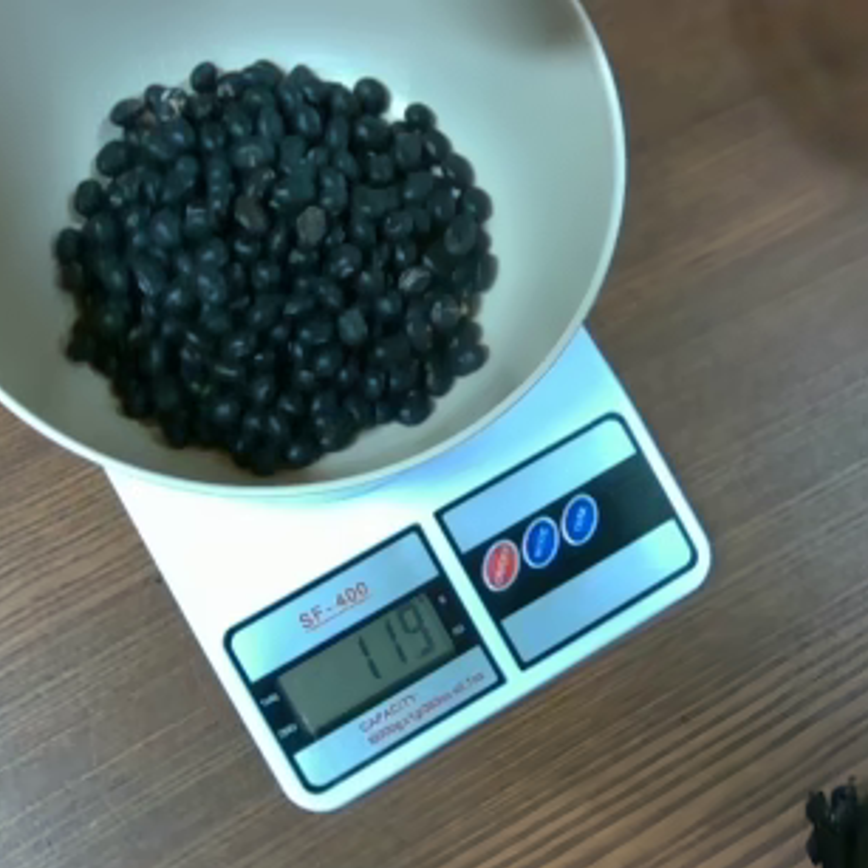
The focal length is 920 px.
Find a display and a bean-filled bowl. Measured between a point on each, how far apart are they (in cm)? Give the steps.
Display: pixel (400, 640), depth ≈ 27.8 cm
Bean-filled bowl: pixel (261, 207), depth ≈ 25.5 cm
Gap in the image plane ≈ 12.9 cm
Depth gap = 27.8 - 25.5 = 2.3 cm
Distance = √(gap in the image plane² + depth gap²) = √(12.9² + 2.3²) = 13.1 cm
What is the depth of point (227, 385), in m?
0.254
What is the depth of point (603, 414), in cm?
29.0
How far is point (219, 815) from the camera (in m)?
0.284
